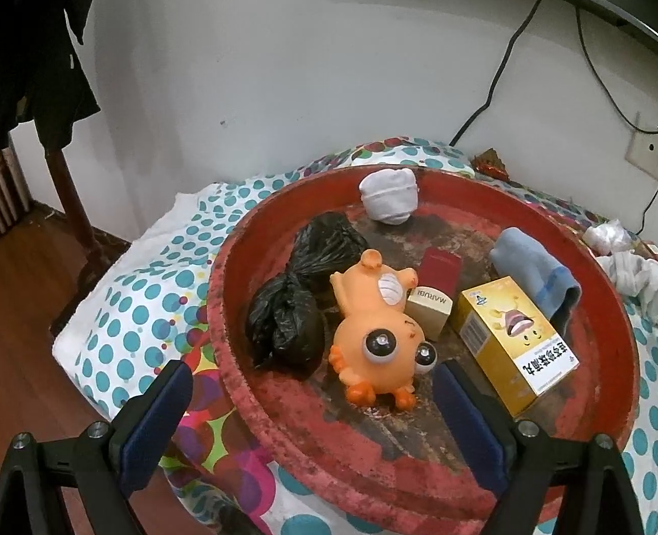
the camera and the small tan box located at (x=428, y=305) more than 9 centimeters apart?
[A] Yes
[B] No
A
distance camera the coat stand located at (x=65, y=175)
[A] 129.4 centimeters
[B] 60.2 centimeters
B
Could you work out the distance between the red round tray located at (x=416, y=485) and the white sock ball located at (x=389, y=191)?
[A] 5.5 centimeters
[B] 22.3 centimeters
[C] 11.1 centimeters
B
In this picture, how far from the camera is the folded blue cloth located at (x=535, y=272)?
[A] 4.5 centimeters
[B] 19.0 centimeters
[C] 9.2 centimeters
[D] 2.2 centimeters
B
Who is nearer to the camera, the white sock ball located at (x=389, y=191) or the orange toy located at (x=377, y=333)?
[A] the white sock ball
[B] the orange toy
B
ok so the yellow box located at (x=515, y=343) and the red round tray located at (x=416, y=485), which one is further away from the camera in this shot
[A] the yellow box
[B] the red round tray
A
